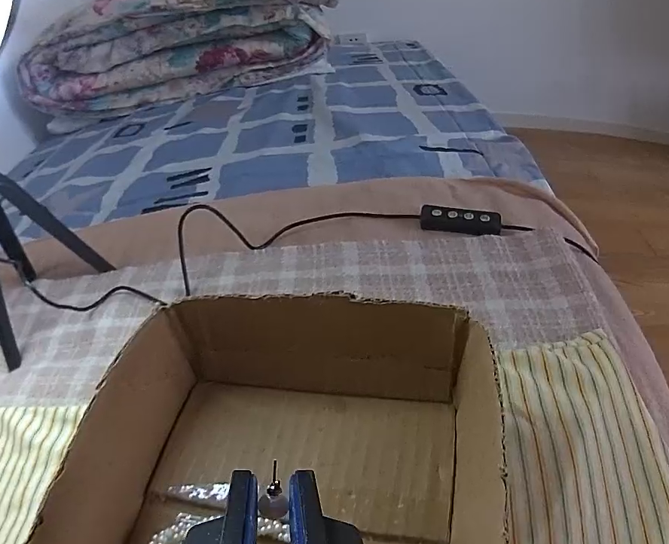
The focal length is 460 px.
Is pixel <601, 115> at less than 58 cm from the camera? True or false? False.
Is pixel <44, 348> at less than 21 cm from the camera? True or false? False.
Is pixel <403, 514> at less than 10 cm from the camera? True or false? False.
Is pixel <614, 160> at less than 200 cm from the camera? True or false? True.
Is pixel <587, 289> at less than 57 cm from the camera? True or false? True.
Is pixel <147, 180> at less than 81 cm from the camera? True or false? True.
